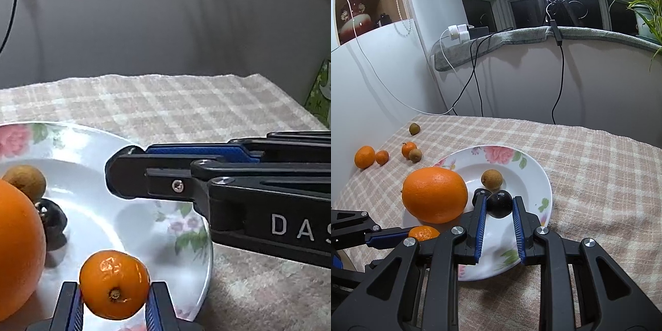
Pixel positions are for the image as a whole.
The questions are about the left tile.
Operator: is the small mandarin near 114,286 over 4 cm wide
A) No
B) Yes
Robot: A
